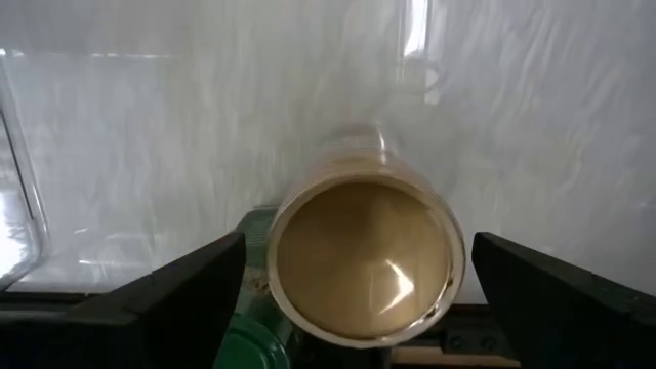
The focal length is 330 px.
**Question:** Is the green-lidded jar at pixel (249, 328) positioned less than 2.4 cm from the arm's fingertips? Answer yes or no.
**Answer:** No.

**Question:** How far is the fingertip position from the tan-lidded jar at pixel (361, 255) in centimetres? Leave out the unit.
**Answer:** 0.6

